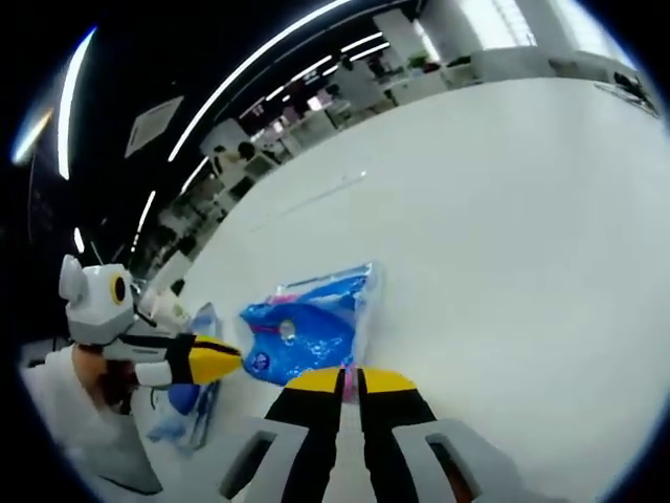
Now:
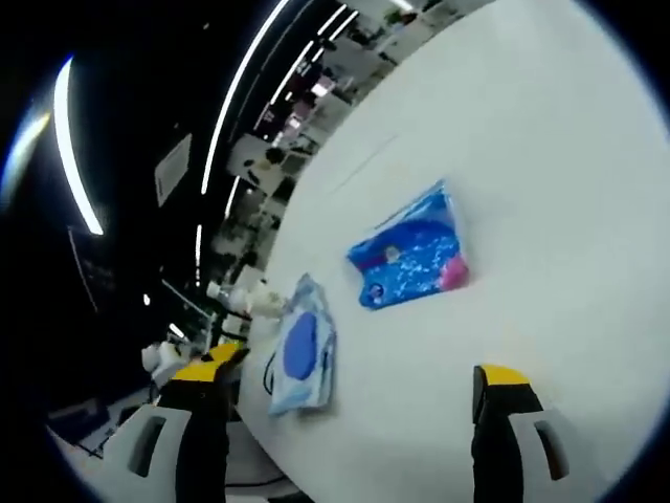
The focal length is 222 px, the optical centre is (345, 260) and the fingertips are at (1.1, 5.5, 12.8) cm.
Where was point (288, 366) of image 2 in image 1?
[171, 393]
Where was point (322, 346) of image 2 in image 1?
[204, 390]
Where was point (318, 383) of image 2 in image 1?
[192, 426]
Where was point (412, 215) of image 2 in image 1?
[317, 300]
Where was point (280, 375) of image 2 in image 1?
[163, 398]
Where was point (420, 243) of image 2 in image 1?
[317, 331]
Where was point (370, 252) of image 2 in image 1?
[265, 318]
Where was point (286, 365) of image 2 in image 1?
[170, 391]
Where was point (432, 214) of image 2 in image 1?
[337, 309]
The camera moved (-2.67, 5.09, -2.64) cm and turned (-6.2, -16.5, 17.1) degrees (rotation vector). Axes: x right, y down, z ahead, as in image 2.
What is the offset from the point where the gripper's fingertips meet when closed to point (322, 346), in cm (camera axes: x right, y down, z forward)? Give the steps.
Match in image 1: (204, 390)
Lens distortion: too large to triangulate
Depth: about 26.0 cm
Right of the camera: about -2.8 cm
Down from the camera: about 10.6 cm
Offset = (right, down, depth) - fingertips = (-2.8, 10.6, 26.0) - (1.1, 5.5, 12.8) = (-3.9, 5.1, 13.2) cm
Between the fingers? no
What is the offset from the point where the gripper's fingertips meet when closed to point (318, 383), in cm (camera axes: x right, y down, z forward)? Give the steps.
Match in image 1: (192, 426)
Lens distortion: too large to triangulate
Depth: about 21.4 cm
Right of the camera: about -3.0 cm
Down from the camera: about 13.4 cm
Offset = (right, down, depth) - fingertips = (-3.0, 13.4, 21.4) - (1.1, 5.5, 12.8) = (-4.1, 7.9, 8.6) cm
Between the fingers? no
